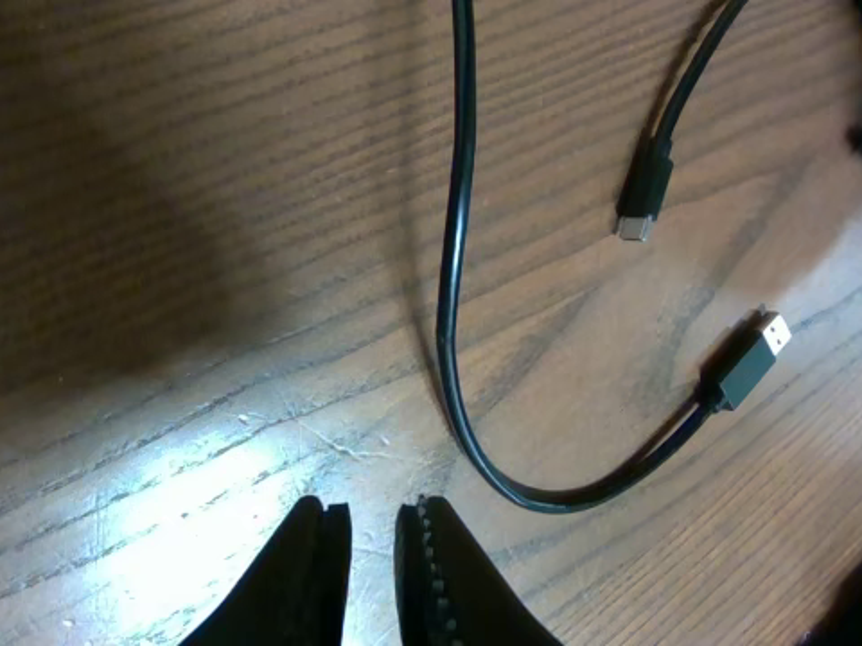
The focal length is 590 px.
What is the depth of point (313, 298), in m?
0.140
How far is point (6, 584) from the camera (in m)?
0.120
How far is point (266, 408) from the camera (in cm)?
13.9
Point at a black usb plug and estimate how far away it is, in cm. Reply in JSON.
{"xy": [738, 366], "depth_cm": 20.3}
